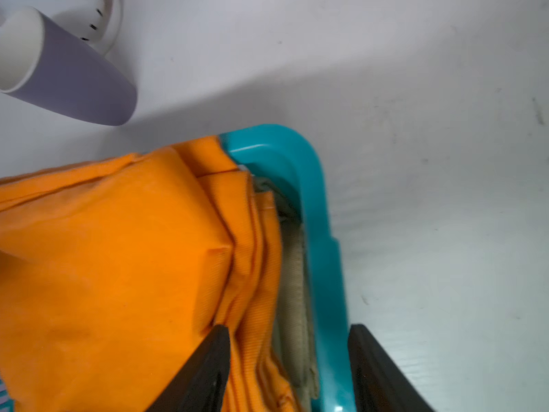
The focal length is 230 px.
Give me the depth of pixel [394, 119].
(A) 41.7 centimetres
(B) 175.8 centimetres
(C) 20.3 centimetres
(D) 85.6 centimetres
C
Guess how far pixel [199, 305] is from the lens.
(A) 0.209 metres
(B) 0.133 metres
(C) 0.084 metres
B
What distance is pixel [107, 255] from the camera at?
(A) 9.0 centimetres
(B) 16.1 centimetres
B
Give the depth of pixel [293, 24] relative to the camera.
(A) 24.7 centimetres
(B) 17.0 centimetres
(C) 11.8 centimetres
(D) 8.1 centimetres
A
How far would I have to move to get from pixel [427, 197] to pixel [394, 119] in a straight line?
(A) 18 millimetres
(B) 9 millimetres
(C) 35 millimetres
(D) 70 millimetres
D
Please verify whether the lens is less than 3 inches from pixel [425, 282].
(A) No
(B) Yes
A
